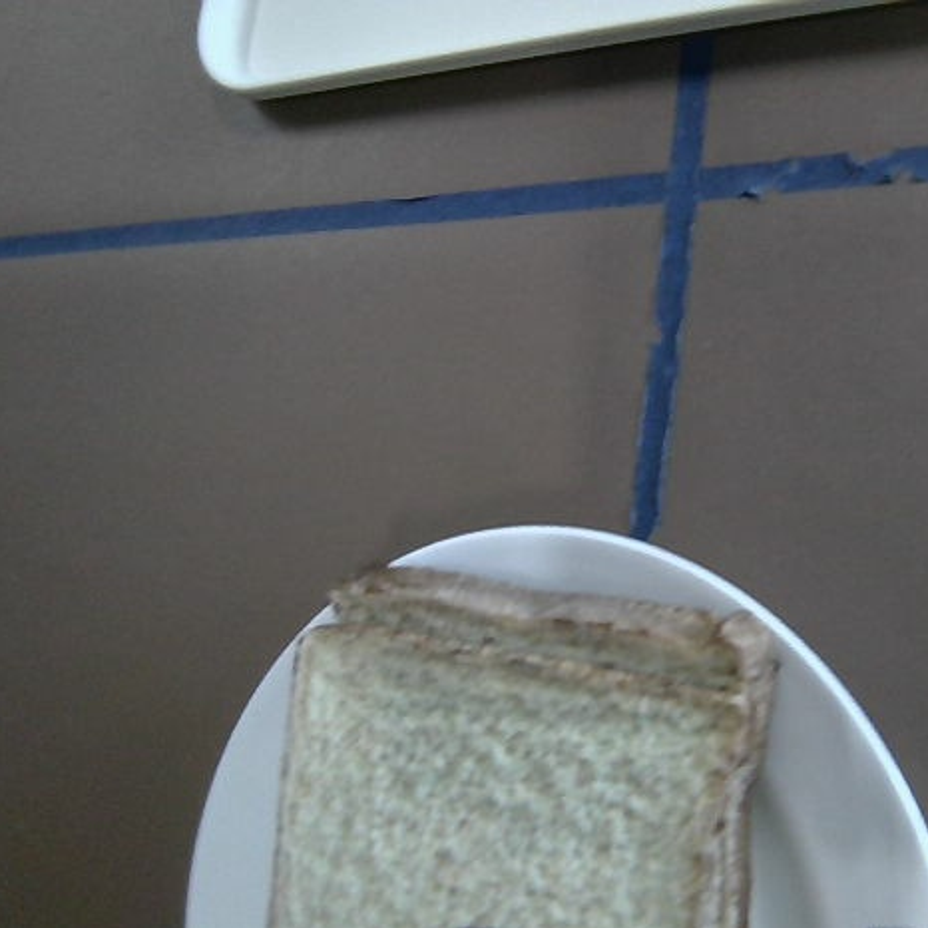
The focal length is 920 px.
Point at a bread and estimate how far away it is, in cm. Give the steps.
Pixel: (524, 765)
Endpoints: (286, 756), (748, 800)
Size in the image = √((748 − 286)² + (800 − 756)²) = 464 px
True size ≈ 10.8 cm
Depth = focal length × true size / size in the image = 920 × 10.8 / 464 = 21.4 cm
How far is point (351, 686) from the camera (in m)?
0.215
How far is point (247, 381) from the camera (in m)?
0.325
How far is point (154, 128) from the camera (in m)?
0.375
